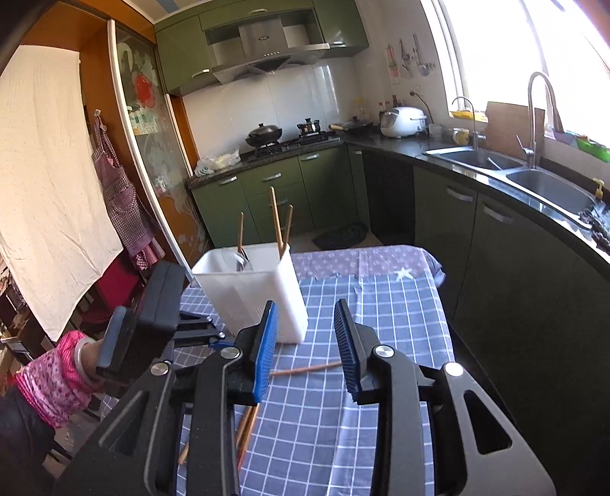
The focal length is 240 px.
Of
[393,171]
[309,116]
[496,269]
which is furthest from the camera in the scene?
[309,116]

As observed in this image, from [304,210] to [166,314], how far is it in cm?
184.2

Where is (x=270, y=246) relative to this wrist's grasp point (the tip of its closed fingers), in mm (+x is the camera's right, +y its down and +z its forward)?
(-47, -44, 203)

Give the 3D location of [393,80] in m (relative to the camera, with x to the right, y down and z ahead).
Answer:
(0.744, -1.408, 1.449)

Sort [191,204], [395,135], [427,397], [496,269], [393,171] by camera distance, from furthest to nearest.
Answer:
1. [191,204]
2. [395,135]
3. [393,171]
4. [496,269]
5. [427,397]

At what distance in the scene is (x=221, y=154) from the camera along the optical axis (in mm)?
2048

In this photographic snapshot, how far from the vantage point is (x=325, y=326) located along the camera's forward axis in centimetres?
38.3

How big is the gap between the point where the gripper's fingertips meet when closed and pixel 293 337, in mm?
246

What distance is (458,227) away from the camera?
29.39 inches

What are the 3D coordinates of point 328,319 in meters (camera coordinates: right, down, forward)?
(0.044, 0.118, 0.394)

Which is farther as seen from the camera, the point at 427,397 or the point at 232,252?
the point at 232,252

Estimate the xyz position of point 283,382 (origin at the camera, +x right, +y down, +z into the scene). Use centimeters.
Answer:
(-3.0, 19.2, 30.8)

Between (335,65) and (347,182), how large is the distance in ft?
4.182

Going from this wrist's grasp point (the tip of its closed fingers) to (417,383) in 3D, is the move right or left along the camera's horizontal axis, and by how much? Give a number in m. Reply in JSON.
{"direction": "right", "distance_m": 0.038}

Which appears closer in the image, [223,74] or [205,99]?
[223,74]

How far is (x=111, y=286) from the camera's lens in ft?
3.426

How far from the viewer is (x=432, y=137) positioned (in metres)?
1.245

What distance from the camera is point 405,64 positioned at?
121.8 centimetres

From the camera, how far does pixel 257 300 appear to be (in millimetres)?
313

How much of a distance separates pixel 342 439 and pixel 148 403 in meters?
0.266

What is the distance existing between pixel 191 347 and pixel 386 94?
2.149 meters

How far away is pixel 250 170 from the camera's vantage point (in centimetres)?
168.6

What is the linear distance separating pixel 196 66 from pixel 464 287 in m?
2.279

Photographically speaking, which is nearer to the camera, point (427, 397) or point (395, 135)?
point (427, 397)

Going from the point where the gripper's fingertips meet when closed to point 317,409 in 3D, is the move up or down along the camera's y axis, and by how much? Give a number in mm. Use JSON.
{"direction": "down", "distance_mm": 172}

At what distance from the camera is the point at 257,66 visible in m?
1.478

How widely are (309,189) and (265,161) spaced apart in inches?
16.44
